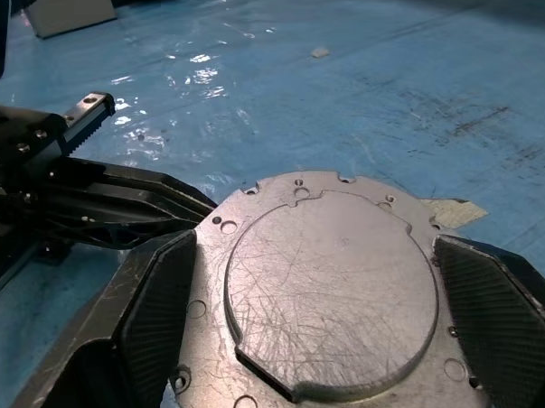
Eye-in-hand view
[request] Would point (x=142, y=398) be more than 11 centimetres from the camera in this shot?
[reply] No.
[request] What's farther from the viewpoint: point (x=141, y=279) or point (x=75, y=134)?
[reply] My answer is point (x=75, y=134).
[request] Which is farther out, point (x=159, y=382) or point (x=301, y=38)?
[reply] Point (x=301, y=38) is the more distant one.
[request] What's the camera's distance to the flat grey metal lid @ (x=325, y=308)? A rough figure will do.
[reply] 8 centimetres.
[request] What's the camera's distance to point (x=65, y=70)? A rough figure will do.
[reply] Looks like 42 centimetres.
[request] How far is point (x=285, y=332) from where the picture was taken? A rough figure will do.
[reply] It's about 8 centimetres away.
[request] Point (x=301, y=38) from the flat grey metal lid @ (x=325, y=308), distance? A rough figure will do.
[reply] Roughly 39 centimetres in a straight line.
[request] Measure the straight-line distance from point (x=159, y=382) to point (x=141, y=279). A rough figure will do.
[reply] About 2 centimetres apart.
